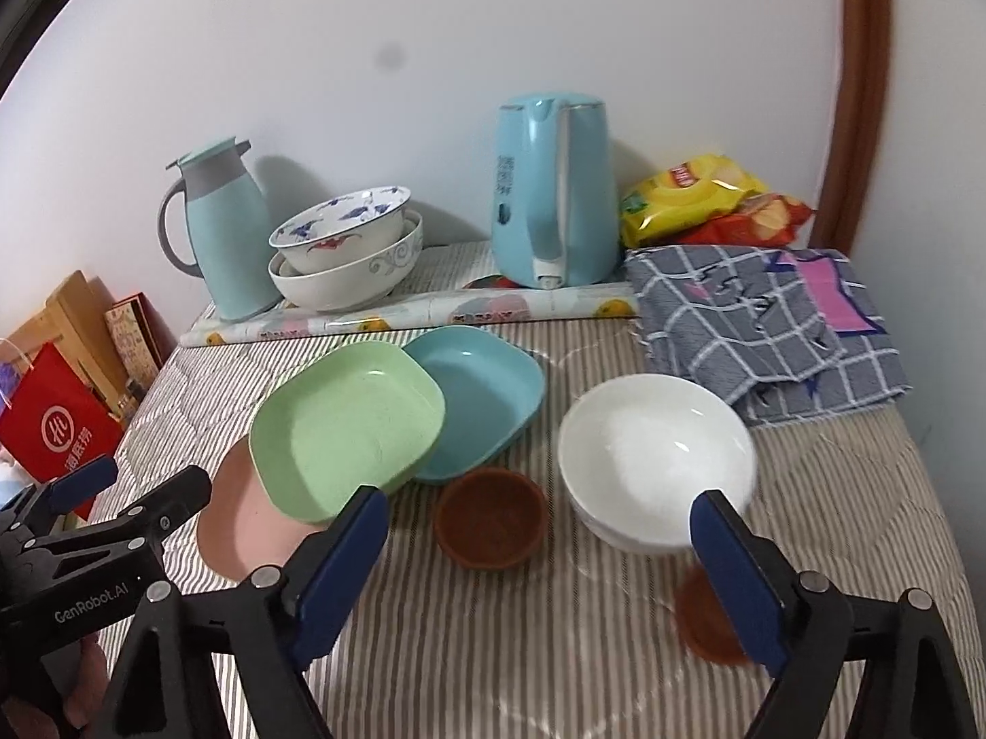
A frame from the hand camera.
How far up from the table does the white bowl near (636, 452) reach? approx. 6 centimeters
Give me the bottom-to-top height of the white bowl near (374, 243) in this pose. approx. 11 centimeters
